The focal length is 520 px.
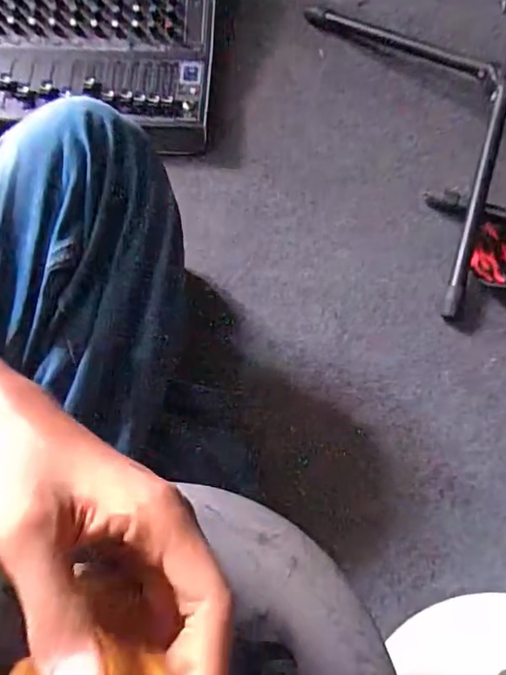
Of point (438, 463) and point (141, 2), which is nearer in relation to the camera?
point (438, 463)

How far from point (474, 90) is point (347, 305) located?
33.0cm

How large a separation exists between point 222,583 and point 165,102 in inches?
23.66

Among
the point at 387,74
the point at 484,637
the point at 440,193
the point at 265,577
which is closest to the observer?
the point at 265,577

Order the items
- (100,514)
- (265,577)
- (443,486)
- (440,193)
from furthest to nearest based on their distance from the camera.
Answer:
1. (440,193)
2. (443,486)
3. (265,577)
4. (100,514)

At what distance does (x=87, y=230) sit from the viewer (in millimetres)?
391

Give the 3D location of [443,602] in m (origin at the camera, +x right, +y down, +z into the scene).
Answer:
(0.183, 0.254, 0.493)

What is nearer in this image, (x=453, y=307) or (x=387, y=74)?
(x=453, y=307)

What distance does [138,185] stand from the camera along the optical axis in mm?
403

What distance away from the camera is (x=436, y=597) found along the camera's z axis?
0.498 m

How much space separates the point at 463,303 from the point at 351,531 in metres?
0.284

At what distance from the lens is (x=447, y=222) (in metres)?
0.629

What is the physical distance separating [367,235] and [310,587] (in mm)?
442

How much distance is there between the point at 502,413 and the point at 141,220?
0.424m

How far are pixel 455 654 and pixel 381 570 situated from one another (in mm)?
91

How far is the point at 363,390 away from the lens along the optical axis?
56.9cm

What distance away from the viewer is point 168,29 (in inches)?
26.77

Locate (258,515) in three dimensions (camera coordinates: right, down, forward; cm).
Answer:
(0.4, 12.4, 35.9)

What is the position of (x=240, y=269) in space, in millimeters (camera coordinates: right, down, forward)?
(-14, -80, 624)

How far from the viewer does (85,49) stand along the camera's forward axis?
2.226 ft

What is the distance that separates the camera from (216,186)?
661 mm

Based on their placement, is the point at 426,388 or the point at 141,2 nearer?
the point at 426,388

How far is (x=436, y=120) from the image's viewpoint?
2.308ft
